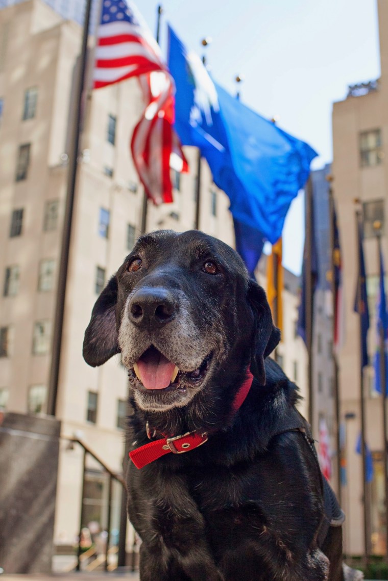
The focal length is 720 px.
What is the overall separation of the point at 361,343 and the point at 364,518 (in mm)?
5703

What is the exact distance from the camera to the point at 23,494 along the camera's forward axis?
646 centimetres

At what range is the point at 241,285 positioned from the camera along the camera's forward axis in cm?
312

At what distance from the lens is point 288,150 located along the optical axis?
9641 millimetres

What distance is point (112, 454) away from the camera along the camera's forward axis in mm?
34375

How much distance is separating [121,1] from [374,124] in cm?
2890

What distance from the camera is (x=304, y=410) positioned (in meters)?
52.3

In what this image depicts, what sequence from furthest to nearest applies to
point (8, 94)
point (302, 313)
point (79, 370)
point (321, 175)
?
point (321, 175) → point (8, 94) → point (79, 370) → point (302, 313)

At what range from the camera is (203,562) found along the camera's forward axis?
2777mm

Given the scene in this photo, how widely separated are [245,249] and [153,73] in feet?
10.00

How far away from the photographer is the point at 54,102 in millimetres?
38656

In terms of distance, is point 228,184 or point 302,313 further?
point 302,313

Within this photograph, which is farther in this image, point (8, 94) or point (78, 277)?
point (8, 94)

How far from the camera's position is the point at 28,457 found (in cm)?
659

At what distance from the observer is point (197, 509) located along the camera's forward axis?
9.00ft

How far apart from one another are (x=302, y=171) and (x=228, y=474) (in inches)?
290

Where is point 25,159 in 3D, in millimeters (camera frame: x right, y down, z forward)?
(-9168, -7165, 39125)

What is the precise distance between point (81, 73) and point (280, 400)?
269 inches

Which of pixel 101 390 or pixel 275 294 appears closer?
pixel 275 294

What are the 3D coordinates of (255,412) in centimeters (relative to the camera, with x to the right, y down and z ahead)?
(25, 50, 296)

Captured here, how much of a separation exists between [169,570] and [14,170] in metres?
38.4

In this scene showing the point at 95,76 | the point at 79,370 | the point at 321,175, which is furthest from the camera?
the point at 321,175

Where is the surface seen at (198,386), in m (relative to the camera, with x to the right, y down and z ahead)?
(0.02, 0.38, 2.82)
